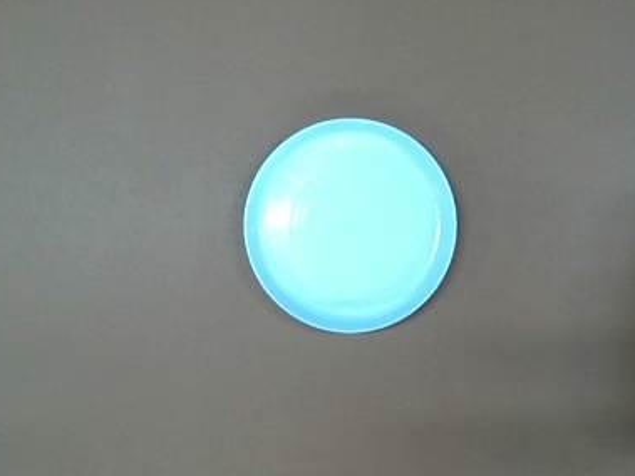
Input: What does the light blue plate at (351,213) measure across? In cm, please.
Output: Something like 18.5cm.
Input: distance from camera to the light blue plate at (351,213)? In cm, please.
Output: 57.9cm or so.
